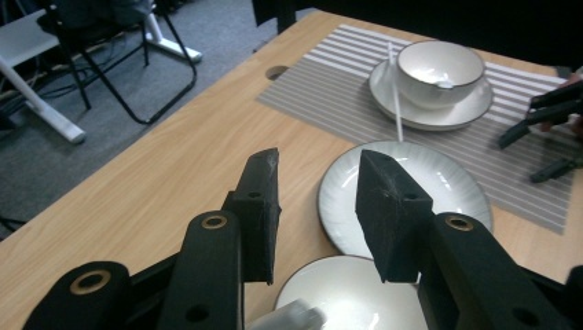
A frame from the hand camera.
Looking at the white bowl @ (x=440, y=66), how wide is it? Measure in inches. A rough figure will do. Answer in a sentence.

A gripper closing on the white bowl @ (x=440, y=66) needs an opening of about 4 inches.

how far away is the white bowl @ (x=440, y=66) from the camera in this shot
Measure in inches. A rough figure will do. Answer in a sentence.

Measured from the camera, the white bowl @ (x=440, y=66) is 18 inches away.

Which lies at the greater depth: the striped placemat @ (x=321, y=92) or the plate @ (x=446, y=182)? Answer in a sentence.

Of the striped placemat @ (x=321, y=92) and the plate @ (x=446, y=182), the camera is farther from the striped placemat.

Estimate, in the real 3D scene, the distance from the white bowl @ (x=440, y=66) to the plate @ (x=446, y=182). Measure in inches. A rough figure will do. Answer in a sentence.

Measured in 3D, the distance from the white bowl @ (x=440, y=66) to the plate @ (x=446, y=182) is 8 inches.

